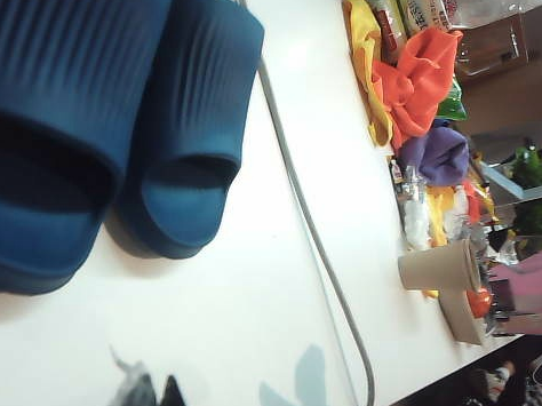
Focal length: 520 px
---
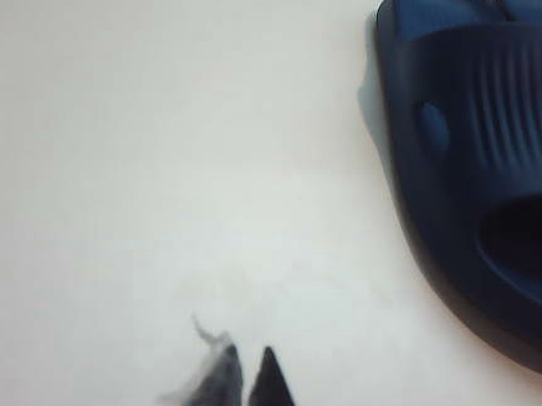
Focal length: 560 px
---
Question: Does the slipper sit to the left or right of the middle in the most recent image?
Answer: right

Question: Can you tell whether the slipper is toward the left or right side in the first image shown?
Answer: left

